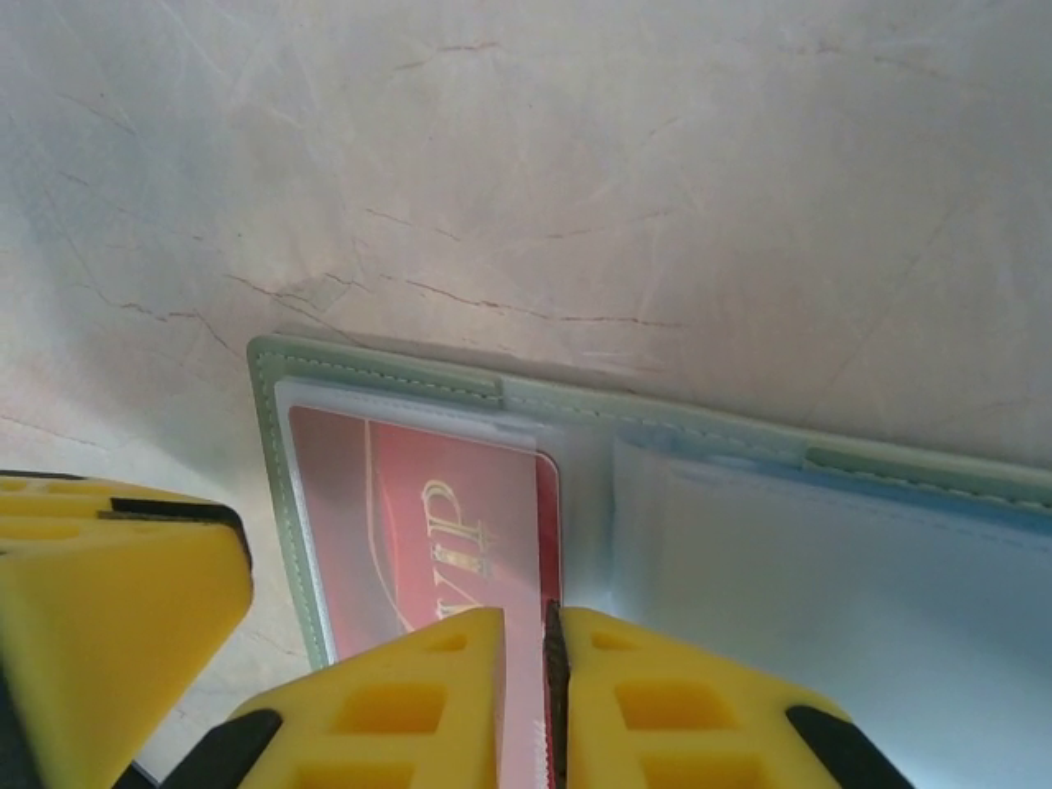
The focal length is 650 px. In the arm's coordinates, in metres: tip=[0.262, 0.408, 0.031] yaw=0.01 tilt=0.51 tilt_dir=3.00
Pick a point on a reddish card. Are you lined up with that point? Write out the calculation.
Reddish card: at (433, 526)
Going straight down, the gripper lands at: (563, 594)
Error right in the image ≈ -0.025 m
Error up in the image ≈ 0.005 m
Image right, in the arm's axes = (cos(yaw), sin(yaw)) = (cos(0.01), sin(0.01)) = (1.000, 0.010)
Image up, in the arm's axes = (-sin(yaw), cos(yaw)) = (-0.010, 1.000)
Move = error right · image right + error up · image up = -0.025 · (1.000, 0.010) + 0.005 · (-0.010, 1.000) = (-0.025, 0.005) m
Target = tip + move = (0.262, 0.408) + (-0.025, 0.005) = (0.237, 0.413) m
Distance to move = √((-0.025)² + 0.005²) = 0.025 m
Lined up (within 0.02 m)? 0.025 ≥ 0.02, so no
